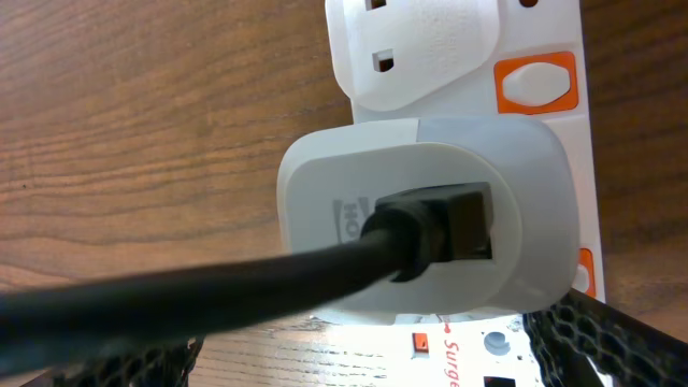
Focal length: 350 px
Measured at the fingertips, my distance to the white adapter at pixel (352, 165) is 45 millimetres.
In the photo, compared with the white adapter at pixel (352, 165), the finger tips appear lower.
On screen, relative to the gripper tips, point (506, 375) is lower.
